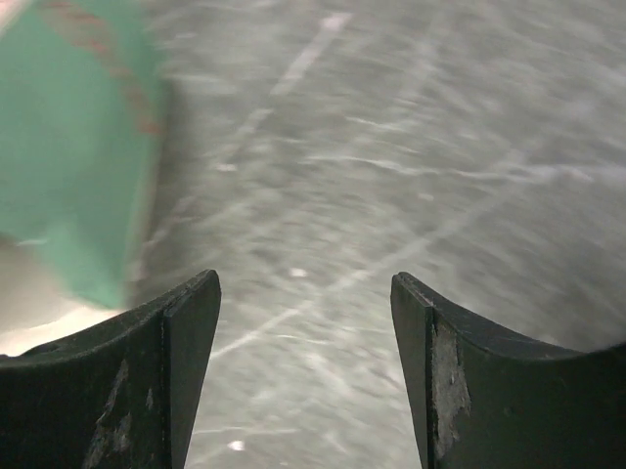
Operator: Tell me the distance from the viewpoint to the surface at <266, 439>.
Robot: about 33.2 cm
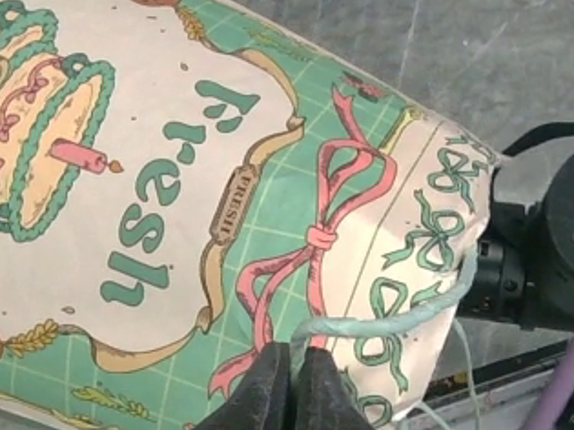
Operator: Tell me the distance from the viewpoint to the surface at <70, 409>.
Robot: about 24.7 cm
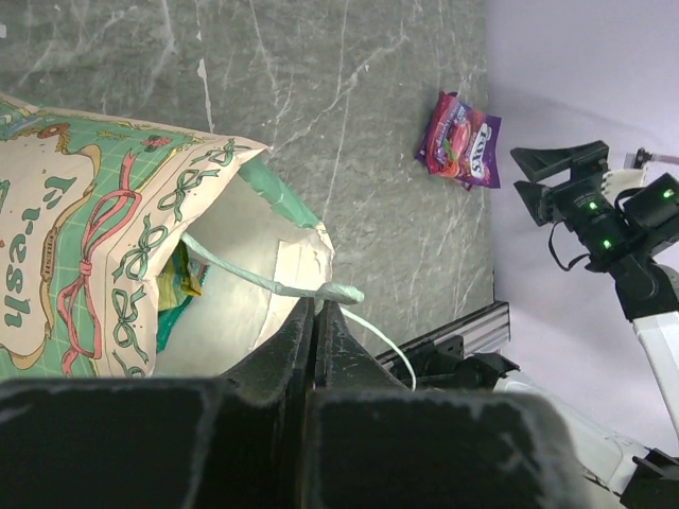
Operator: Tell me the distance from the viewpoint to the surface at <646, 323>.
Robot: about 48.7 cm
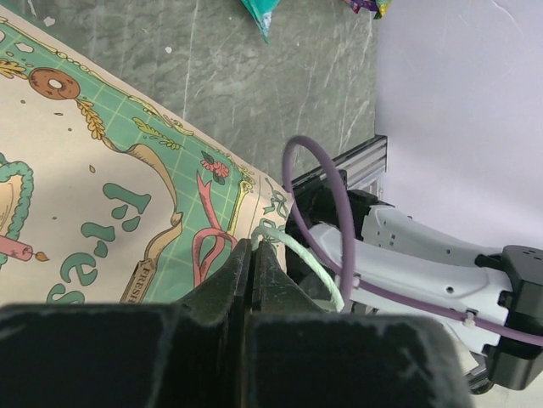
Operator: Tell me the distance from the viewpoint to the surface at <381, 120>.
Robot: about 79.1 cm
